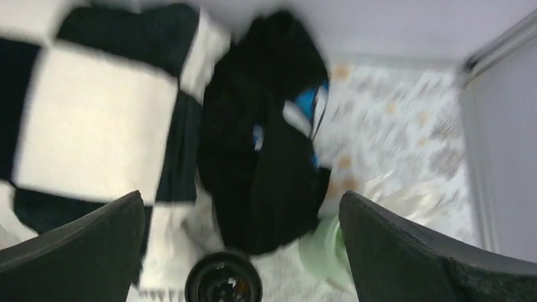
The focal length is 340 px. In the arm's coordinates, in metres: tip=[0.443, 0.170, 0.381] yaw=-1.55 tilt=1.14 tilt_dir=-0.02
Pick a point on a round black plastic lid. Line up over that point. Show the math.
Round black plastic lid: at (224, 287)
Going straight down, the gripper lands at: (226, 233)
Error right in the image: about -0.003 m
Error up in the image: about -0.064 m
Image right, in the arm's axes = (cos(yaw), sin(yaw)) = (cos(-1.55), sin(-1.55)) = (0.021, -1.000)
Image up, in the arm's axes = (-sin(yaw), cos(yaw)) = (1.000, 0.021)
Move = error right * image right + error up * image up = -0.003 * (0.021, -1.000) + (-0.064) * (1.000, 0.021) = (-0.064, 0.002) m
Goal = tip + move = (0.443, 0.170) + (-0.064, 0.002) = (0.379, 0.172) m
Length of the move = sqrt((-0.064)^2 + 0.002^2) = 0.064 m
Lined up to begin with (within 0.02 m)? 0.064 >= 0.02, so no
